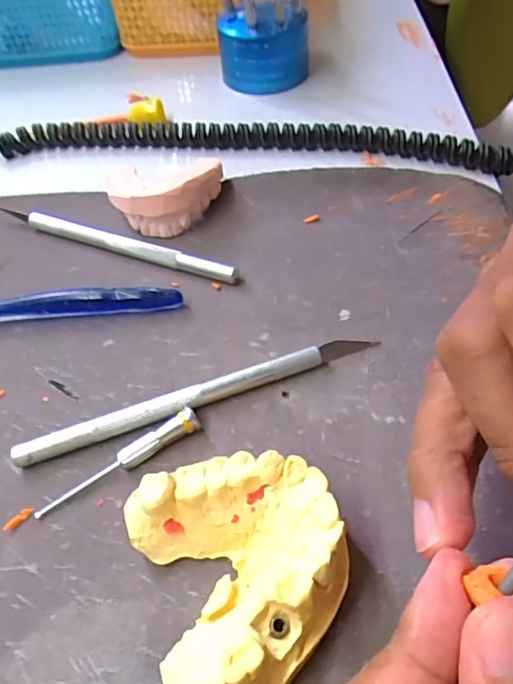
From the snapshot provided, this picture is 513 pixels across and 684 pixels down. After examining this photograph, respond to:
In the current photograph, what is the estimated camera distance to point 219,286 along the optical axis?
0.775ft

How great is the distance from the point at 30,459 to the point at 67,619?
5.4 cm

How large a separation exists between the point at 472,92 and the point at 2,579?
1137 mm

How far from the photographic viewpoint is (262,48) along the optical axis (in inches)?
12.47

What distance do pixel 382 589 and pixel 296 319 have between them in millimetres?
107

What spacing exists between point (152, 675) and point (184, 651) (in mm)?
16

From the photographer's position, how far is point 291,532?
6.04 inches

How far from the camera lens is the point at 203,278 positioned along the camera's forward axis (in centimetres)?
24.0

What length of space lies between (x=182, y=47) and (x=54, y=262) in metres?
0.222

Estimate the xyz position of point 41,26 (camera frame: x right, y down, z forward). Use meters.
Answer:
(-0.155, -0.228, 0.375)

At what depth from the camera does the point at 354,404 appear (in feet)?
0.640

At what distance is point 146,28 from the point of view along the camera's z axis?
372mm

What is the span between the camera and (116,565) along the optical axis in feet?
0.551

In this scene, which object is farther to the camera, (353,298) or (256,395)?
(353,298)

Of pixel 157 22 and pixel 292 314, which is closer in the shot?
pixel 292 314

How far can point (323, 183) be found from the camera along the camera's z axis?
10.50 inches

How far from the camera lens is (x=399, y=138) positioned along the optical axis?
28.1cm

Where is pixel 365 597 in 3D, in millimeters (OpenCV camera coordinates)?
(32, 75, 157)

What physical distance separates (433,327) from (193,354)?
3.89 inches

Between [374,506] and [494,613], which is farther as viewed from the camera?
[374,506]

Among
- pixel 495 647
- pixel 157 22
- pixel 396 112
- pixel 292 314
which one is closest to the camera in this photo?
pixel 495 647

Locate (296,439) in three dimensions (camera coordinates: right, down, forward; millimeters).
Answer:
(15, 35, 189)

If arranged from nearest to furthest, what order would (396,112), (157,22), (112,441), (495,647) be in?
(495,647)
(112,441)
(396,112)
(157,22)
